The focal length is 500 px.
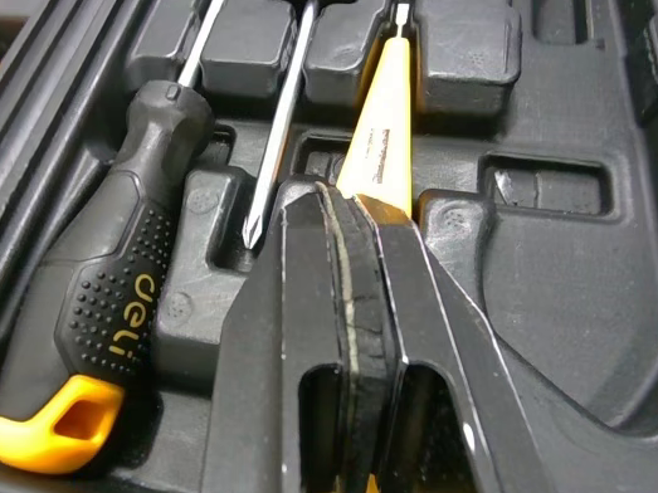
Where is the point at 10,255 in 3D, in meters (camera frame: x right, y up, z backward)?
(-0.068, -0.002, -0.103)

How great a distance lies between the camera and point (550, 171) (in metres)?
0.120

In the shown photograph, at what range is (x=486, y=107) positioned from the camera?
0.390ft

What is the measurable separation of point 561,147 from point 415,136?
3.5cm

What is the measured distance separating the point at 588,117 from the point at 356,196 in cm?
6.8

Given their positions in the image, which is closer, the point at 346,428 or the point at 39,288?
the point at 346,428

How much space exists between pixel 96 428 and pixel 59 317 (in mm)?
22

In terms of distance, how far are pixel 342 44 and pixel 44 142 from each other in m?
0.077

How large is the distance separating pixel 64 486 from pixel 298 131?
0.304 ft

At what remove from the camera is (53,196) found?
0.364 ft

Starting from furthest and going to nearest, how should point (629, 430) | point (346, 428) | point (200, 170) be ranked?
1. point (200, 170)
2. point (629, 430)
3. point (346, 428)

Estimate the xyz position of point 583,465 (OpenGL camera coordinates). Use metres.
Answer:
(0.038, -0.032, -0.075)

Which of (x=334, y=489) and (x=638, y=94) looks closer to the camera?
(x=334, y=489)

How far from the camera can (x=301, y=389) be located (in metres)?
0.056

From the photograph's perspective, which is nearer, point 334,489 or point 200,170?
point 334,489

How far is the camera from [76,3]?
0.129 m

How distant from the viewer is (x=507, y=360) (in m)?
0.078

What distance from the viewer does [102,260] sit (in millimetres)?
99

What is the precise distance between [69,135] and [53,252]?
3.3 centimetres

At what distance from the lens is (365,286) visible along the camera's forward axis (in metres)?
0.066

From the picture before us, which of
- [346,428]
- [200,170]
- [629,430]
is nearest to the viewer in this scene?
[346,428]

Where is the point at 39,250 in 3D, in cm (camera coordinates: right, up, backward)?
(-6.3, -0.1, -10.5)

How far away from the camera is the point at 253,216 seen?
0.112 metres
